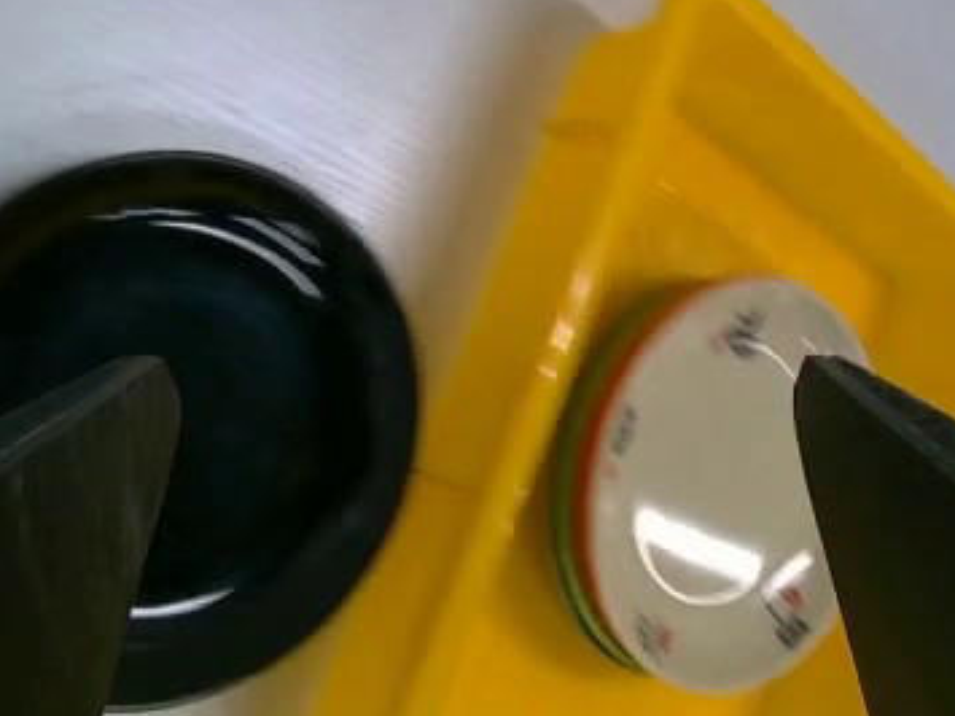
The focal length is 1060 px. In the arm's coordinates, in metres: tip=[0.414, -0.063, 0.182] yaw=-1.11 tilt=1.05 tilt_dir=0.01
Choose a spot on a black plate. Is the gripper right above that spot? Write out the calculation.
Black plate: pixel (200, 262)
Spot straight below the gripper: (127, 327)
Offset right in the picture ≈ 0.019 m
Offset up in the picture ≈ 0.017 m
Picture right, in the arm's axes = (cos(yaw), sin(yaw)) = (cos(-1.11), sin(-1.11)) = (0.445, -0.896)
Picture up, in the arm's axes = (-sin(yaw), cos(yaw)) = (0.896, 0.445)
Move = offset right × picture right + offset up × picture up = 0.019 × (0.445, -0.896) + 0.017 × (0.896, 0.445) = (0.024, -0.009) m
New position = tip + move = (0.414, -0.063) + (0.024, -0.009) = (0.438, -0.072) m
Length of the move = √(0.024² + (-0.009)²) = 0.026 m
Lined up (within 0.02 m)? 0.026 ≥ 0.02, so no
